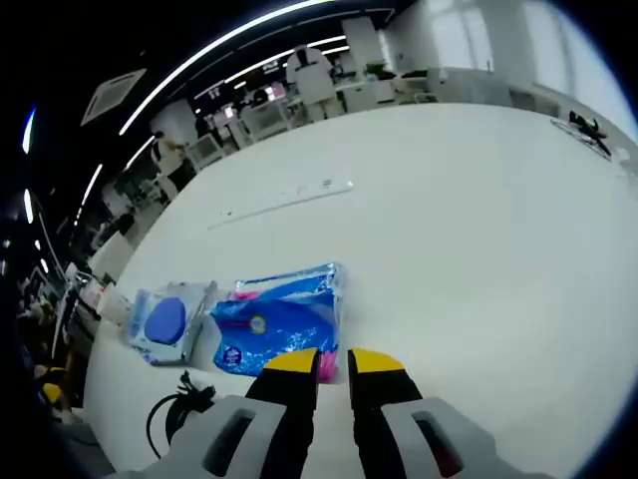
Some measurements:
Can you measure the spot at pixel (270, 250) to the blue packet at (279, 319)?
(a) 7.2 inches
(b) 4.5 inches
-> b
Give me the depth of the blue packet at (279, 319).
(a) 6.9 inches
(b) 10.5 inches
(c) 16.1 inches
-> a
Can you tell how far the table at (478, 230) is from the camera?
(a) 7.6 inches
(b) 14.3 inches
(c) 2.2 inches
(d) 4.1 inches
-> a
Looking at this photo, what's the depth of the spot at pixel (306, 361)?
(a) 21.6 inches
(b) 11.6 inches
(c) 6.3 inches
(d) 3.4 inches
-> d
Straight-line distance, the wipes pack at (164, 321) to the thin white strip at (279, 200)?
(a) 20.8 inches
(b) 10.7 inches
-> b
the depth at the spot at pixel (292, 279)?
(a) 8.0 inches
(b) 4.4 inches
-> a
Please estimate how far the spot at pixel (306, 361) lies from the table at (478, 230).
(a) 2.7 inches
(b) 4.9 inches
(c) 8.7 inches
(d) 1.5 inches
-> c
